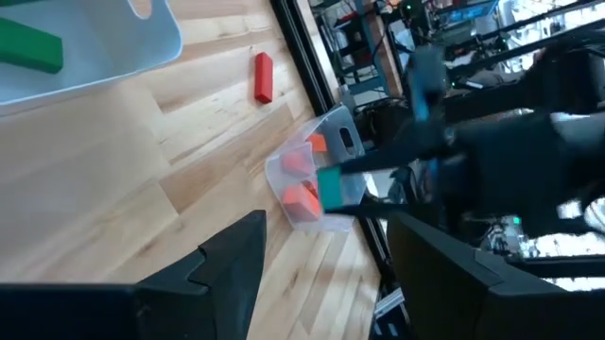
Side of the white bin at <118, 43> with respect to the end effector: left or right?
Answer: Looks like left.
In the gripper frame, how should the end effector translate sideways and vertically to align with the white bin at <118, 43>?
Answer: It's 16.4 centimeters left and 7.0 centimeters up in the gripper's frame.
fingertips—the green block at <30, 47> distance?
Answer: About 23.9 centimeters.
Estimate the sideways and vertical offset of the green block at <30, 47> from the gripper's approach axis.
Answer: It's 19.5 centimeters left and 6.5 centimeters up.
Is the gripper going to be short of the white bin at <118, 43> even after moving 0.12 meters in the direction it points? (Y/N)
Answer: Y
